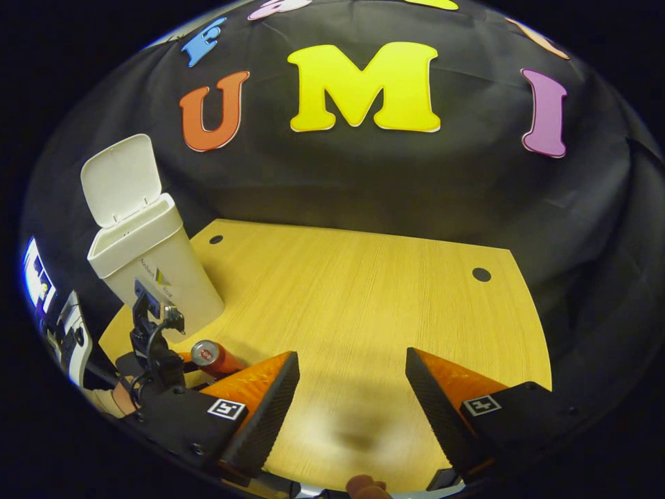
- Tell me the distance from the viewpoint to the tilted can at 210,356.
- 0.234 meters
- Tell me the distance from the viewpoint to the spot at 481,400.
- 0.057 meters
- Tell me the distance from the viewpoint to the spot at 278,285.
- 0.499 meters
